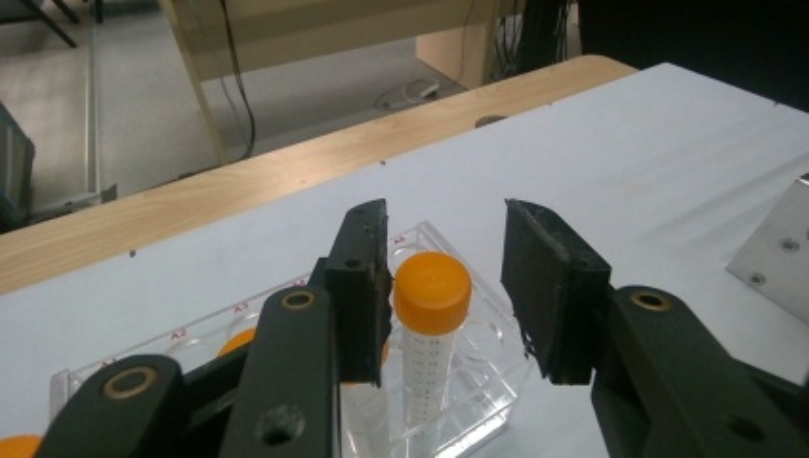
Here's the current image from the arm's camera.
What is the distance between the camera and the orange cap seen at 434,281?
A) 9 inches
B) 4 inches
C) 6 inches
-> B)
